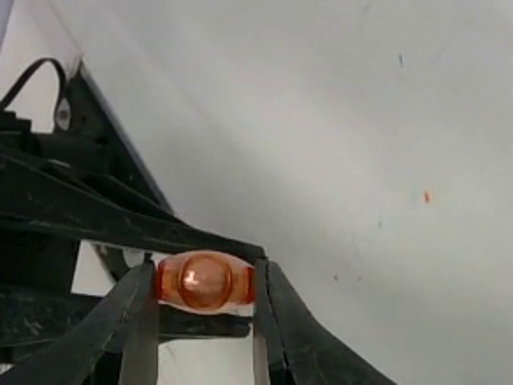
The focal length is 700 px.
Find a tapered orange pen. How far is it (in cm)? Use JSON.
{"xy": [202, 280], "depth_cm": 15.7}
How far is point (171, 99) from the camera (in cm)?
48.2
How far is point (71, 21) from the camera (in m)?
0.62
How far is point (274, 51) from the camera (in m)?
0.39
